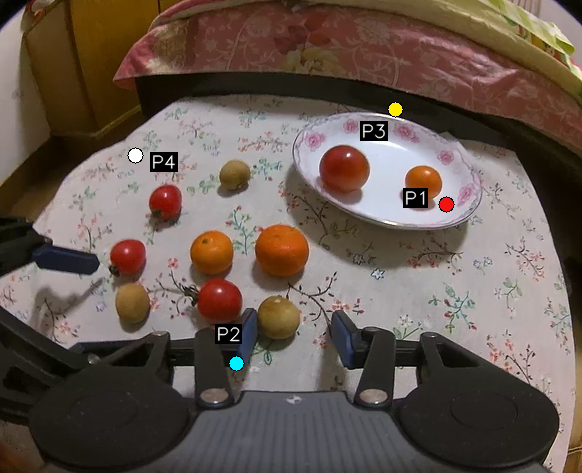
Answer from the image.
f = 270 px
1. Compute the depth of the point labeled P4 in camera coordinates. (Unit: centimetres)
29.0
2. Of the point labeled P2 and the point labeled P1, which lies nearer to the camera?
point labeled P2
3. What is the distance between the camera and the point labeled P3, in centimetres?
32.0
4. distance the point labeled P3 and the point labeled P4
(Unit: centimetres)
35.4
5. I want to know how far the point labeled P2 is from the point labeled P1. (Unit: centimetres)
22.3
